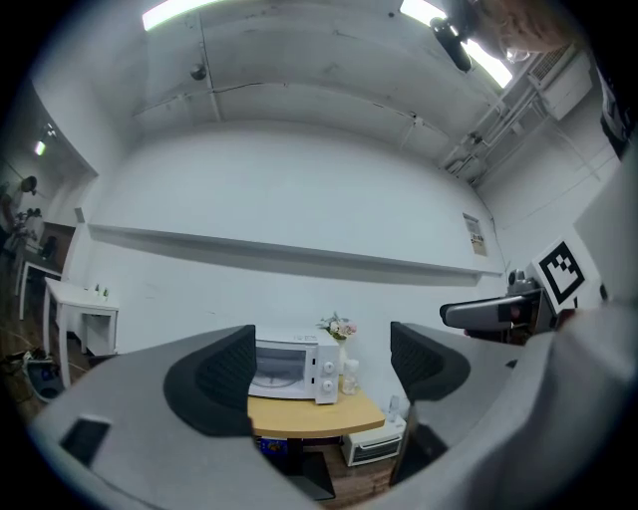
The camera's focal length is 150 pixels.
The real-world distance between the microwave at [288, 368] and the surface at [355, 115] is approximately 237cm.
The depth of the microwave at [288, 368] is 64cm.
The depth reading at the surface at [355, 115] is 136cm.
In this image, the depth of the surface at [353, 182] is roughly 124cm.
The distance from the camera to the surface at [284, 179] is 114cm.
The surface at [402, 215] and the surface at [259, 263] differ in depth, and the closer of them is the surface at [259, 263].
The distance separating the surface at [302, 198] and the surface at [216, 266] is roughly 82cm.
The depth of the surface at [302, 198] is 110cm.
